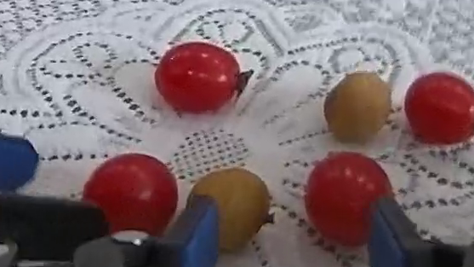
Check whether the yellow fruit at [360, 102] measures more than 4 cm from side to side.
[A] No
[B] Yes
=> [A]
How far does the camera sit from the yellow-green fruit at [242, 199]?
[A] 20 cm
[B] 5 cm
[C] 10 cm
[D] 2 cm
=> [A]
